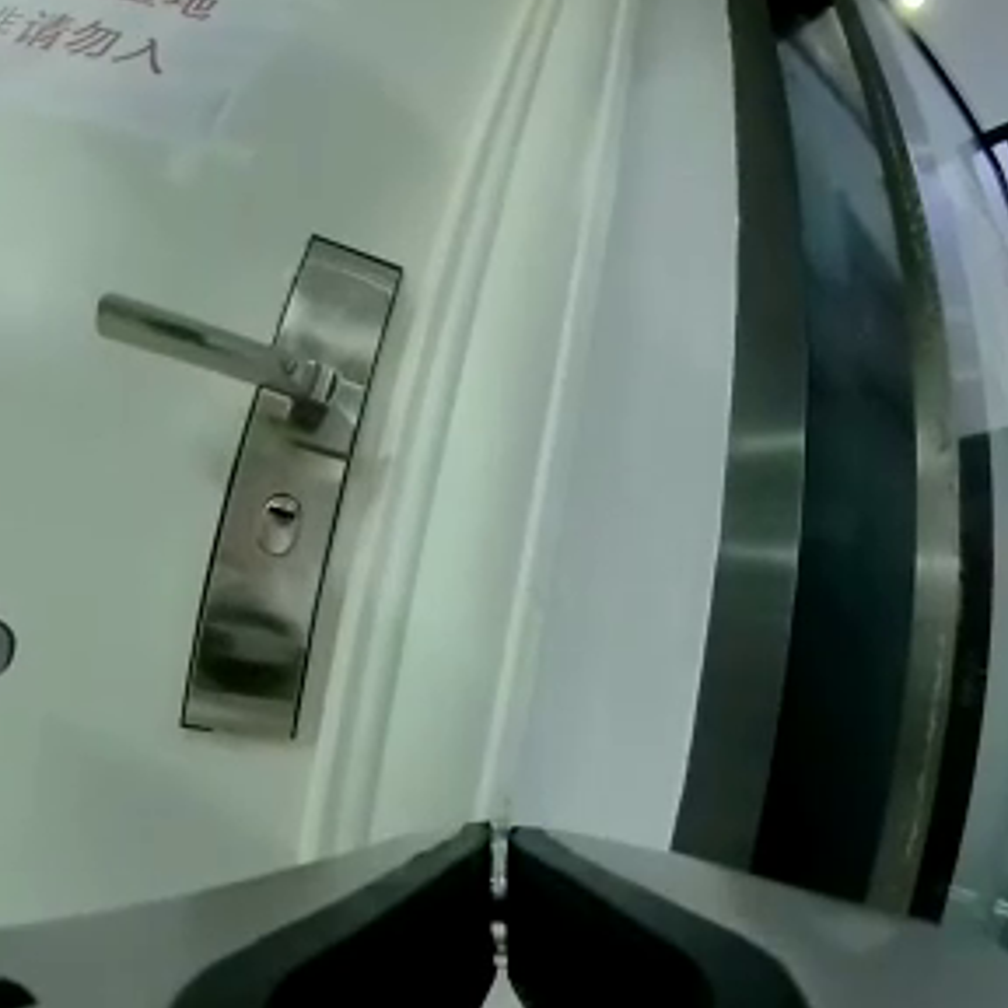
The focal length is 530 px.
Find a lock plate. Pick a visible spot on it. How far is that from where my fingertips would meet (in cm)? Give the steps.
Where the fingertips would meet: pixel (470, 829), depth ≈ 10.7 cm
Lock plate: pixel (292, 474), depth ≈ 30.7 cm
Forward = object depth - fingertip depth = 30.7 - 10.7 = 20.0 cm
Right of the fingertips ≈ -12.1 cm
Down from the fingertips ≈ -11.8 cm
Straight-line distance = √(forward² + right² + down²) = √(20.0² + (-12.1)² + (-11.8)²) = 26.2 cm
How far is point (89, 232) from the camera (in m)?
0.253
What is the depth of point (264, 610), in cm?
30.0
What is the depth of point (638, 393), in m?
0.392
